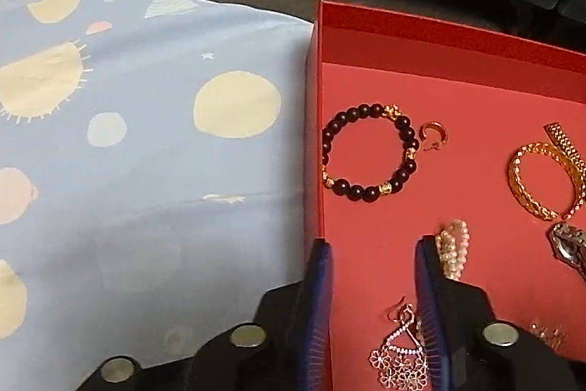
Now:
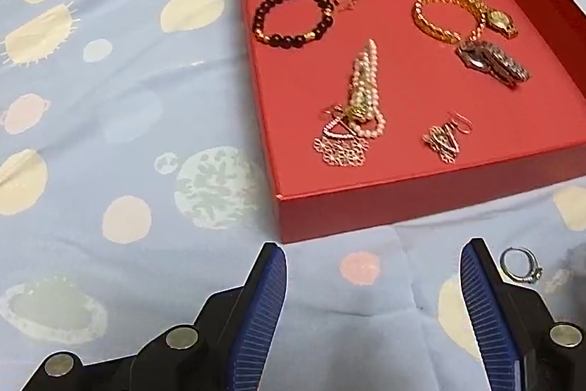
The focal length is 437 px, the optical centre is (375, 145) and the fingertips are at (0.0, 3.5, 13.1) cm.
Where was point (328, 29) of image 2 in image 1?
[408, 179]
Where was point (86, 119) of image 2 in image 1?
[79, 243]
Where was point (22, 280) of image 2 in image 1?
out of view
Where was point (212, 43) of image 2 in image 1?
[256, 168]
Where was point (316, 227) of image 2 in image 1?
out of view
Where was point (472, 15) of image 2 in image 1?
[570, 180]
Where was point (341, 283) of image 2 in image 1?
out of view
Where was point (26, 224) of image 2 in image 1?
[0, 360]
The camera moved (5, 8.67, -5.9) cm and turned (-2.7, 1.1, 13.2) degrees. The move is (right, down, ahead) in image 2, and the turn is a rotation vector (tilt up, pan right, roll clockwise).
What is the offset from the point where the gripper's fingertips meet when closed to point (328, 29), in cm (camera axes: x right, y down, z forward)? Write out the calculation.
In image 1: (408, 179)
Lens distortion: small
Corrected for the turn = (408, 179) rotated by (2.7, -1.1, -13.2) degrees = (404, 151)
Parallax in y = 151 - 29 = 122 px
Pixels from centre = 151 - 145 = 6 px
Depth = (focal length * move down - pixels from centre * move ahead) / parallax = (437 * 8.67 - 6 * (-5.9)) / 122 = (3788.79 - (-35.4)) / 122 = 3824.19 / 122 = 31.3 cm
Right of the camera: about -3.5 cm
Down from the camera: about -8.6 cm
From the fingertips = (right, down, depth) - fingertips = (-3.5, -8.6, 31.3) - (0.0, 3.5, 13.1) = (-3.5, -12.1, 18.2) cm
Between the fingers? no
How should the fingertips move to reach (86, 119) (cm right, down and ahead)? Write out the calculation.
In image 1: (79, 243)
Lens distortion: too large to triangulate
Estimated depth: about 23.3 cm
Right of the camera: about -18.4 cm
Down from the camera: about -1.7 cm
From the fingertips = (right, down, depth) - fingertips = (-18.4, -1.7, 23.3) - (0.0, 3.5, 13.1) = (-18.4, -5.2, 10.2) cm
Between the fingers? no
